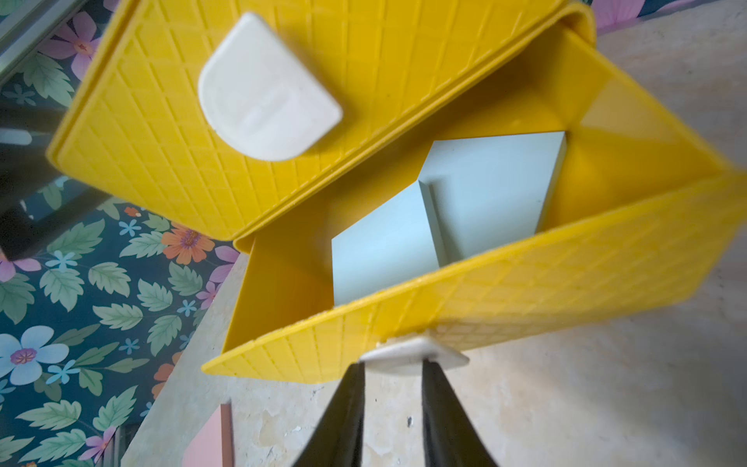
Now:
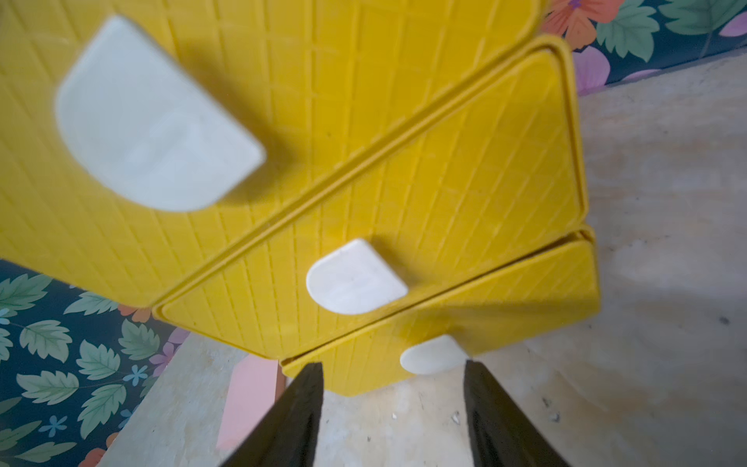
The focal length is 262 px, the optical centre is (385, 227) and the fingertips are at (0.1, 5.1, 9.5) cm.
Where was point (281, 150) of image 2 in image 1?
[349, 109]
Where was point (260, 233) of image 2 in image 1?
[325, 178]
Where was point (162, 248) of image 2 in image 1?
[248, 192]
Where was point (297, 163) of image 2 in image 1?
[360, 120]
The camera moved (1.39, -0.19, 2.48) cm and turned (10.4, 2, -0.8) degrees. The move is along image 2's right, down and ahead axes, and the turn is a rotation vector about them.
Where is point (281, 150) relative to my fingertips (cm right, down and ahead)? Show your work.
Match in image 1: (349, 109)
Lens distortion: small
Without the rotation = (349, 109) rotated by (-10.4, -2, 0.8) degrees = (343, 161)
Parallax in x = 343 − 281 = 62 px
Pixels from centre = 343 − 385 = -42 px
Depth = (focal length × move right − pixels from centre × move ahead) ÷ parallax = (262 × 1.39 − (-42) × 2.48) ÷ 62 = (364.18 − (-104.16)) ÷ 62 = 468.34 ÷ 62 = 7.6 cm
Right of the camera = (x − centre x) × depth ÷ focal length = (281 − 385) × 7.6 ÷ 262 = -3.0 cm
Down from the camera = (y − centre y) × depth ÷ focal length = (150 − 227) × 7.6 ÷ 262 = -2.2 cm
Offset = (right, down, depth) − fingertips = (-3.0, -2.2, 7.6) − (0.1, 5.1, 9.5) = (-3.1, -7.3, -1.9) cm
Would the fingertips close on that exact spot? no
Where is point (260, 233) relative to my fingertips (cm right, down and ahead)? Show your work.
Match in image 1: (325, 178)
Lens distortion: small
Without the rotation = (325, 178) rotated by (-10.4, -2, 0.8) degrees = (317, 225)
Parallax in x = 317 − 260 = 57 px
Pixels from centre = 317 − 385 = -68 px
Depth = (focal length × move right − pixels from centre × move ahead) ÷ parallax = (262 × 1.39 − (-68) × 2.48) ÷ 57 = (364.18 − (-168.64)) ÷ 57 = 532.82 ÷ 57 = 9.3 cm
Right of the camera = (x − centre x) × depth ÷ focal length = (260 − 385) × 9.3 ÷ 262 = -4.4 cm
Down from the camera = (y − centre y) × depth ÷ focal length = (233 − 227) × 9.3 ÷ 262 = 0.2 cm
Offset = (right, down, depth) − fingertips = (-4.4, 0.2, 9.3) − (0.1, 5.1, 9.5) = (-4.5, -4.9, -0.2) cm
Would the fingertips close on that exact spot? no
